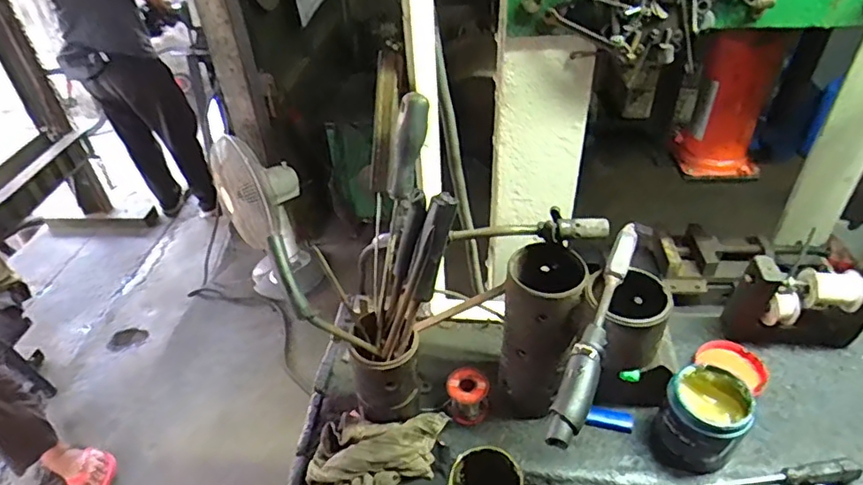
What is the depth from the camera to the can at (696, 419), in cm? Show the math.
Edges: (724, 370), (683, 470)
Physical size across the line of sight ≈ 13.1 cm
Size in pixels = √((724 - 683)² + (470 - 370)²) = 108 px
Focal length ≈ 550 px
Distance = focal length · physical size / size in pixels = 550 · 13.1 / 108 = 66.7 cm
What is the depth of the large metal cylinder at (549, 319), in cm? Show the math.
Edges: (559, 244), (519, 416)
Physical size across the line of sight ≈ 22.0 cm
Size in pixels = √((559 - 519)² + (416 - 244)²) = 177 px
Distance = focal length · physical size / size in pixels = 550 · 22.0 / 177 = 68.4 cm
